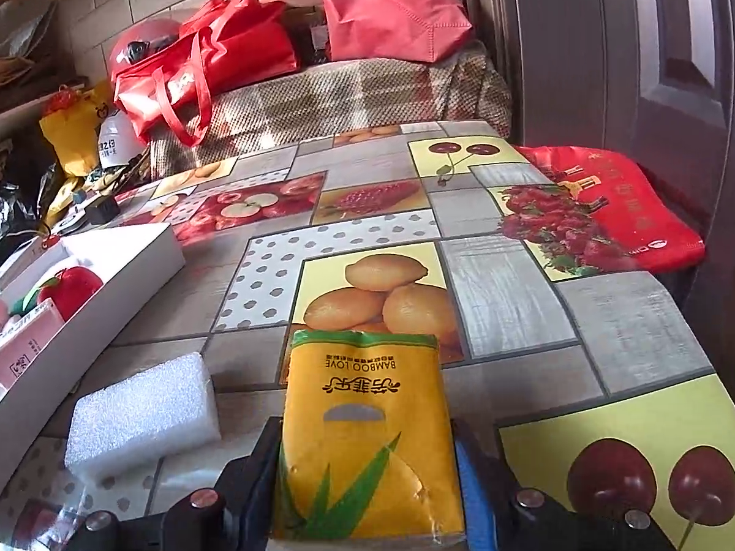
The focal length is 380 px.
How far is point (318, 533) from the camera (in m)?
0.09
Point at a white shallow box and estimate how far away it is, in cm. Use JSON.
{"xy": [135, 259], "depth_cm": 25.4}
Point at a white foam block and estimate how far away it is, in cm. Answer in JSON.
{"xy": [162, 411], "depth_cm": 16.0}
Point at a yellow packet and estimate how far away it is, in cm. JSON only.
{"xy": [366, 455], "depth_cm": 9.7}
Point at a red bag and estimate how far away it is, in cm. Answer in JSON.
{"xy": [234, 44], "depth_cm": 51.7}
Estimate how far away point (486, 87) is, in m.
0.53
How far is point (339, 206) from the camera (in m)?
0.34
